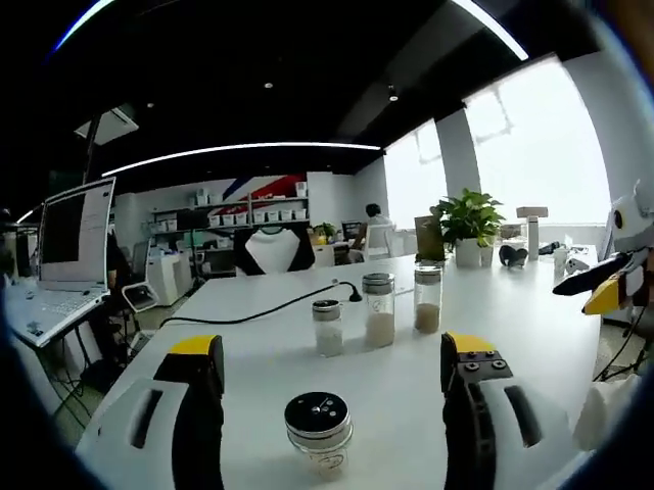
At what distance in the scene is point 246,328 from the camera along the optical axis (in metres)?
0.42

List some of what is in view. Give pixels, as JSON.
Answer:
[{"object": "black perforated cap", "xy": [319, 431]}, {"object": "black cable", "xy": [257, 315]}, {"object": "white desk", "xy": [532, 337]}]

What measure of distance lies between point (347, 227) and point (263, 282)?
2.60m

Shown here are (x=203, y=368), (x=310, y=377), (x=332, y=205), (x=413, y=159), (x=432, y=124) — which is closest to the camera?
(x=203, y=368)

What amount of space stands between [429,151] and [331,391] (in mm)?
3526

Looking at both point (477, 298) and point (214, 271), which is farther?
point (214, 271)

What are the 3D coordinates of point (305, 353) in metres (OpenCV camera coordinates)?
(-0.049, 0.186, 0.324)

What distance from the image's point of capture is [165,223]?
3.96 metres

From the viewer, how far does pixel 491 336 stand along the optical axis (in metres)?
0.28

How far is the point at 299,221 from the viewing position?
16.168 feet

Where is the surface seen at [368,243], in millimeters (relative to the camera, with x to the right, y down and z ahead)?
(405, 9, 2508)

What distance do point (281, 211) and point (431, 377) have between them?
15.965ft

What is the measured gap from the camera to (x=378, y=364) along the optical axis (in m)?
0.28

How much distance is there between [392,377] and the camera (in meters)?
0.24

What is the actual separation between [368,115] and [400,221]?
6.627 feet

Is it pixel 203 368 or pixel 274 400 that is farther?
pixel 274 400

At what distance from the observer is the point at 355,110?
282.5 cm

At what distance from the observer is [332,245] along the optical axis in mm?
2955
